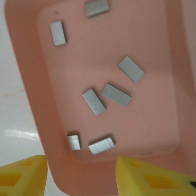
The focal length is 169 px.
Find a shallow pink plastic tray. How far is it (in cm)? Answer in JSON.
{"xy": [26, 84], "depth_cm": 13.5}
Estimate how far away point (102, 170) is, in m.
0.173
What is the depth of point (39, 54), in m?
0.161
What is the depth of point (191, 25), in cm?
11.5
